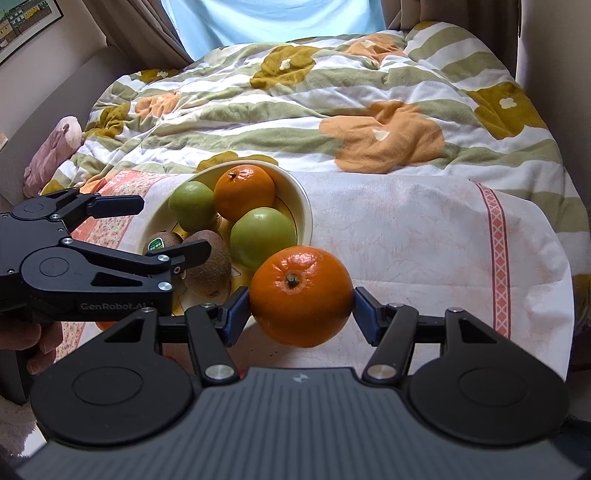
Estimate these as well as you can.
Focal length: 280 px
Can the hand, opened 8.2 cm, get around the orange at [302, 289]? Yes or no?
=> Yes
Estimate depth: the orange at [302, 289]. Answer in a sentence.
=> The orange at [302, 289] appears at a camera distance of 0.120 m.
